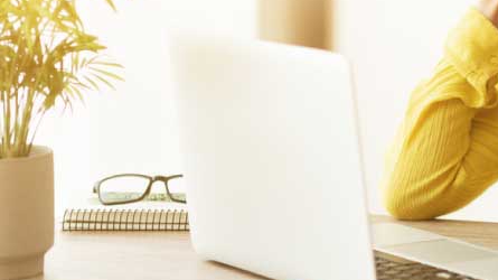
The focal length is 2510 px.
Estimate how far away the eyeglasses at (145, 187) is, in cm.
279.2
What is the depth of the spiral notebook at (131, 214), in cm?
269.7
